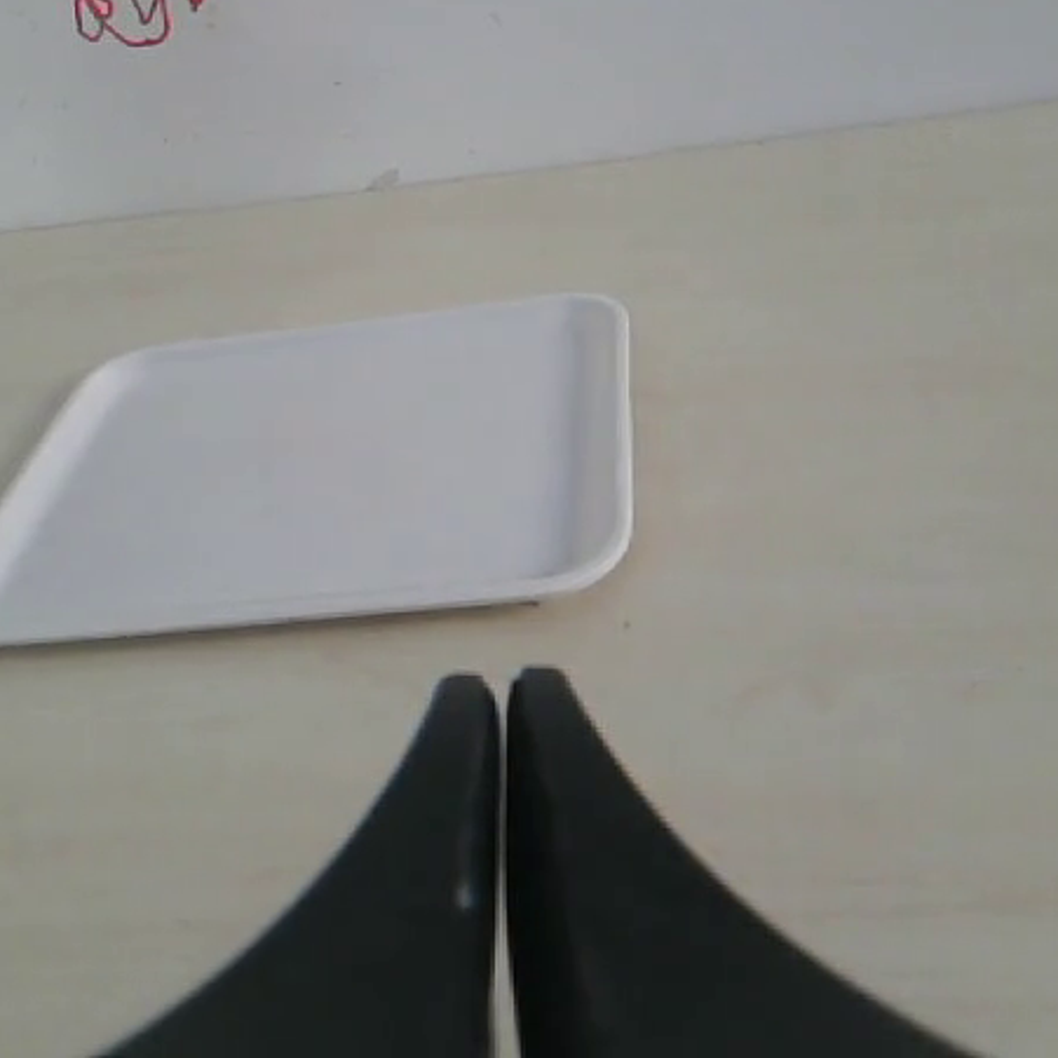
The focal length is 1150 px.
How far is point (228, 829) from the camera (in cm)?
33.7
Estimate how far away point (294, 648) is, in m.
0.393
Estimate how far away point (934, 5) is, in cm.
60.7
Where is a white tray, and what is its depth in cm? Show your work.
Position in the image: (416, 460)
Edge pixels: (4, 499), (630, 439)
Span in the image = √((630 − 4)² + (499 − 439)²) = 629 px
Actual span ≈ 26.3 cm
Depth = focal length × actual span ÷ span in the image = 1150 × 26.3 ÷ 629 = 48.1 cm
